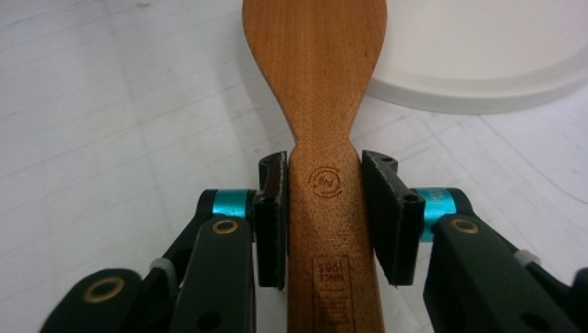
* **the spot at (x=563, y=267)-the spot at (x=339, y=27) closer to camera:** the spot at (x=563, y=267)
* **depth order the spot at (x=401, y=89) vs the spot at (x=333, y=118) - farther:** the spot at (x=401, y=89)
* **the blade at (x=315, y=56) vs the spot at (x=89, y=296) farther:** the blade at (x=315, y=56)
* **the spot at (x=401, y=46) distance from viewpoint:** 6.1 in
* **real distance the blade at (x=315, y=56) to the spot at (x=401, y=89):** 1.8 in
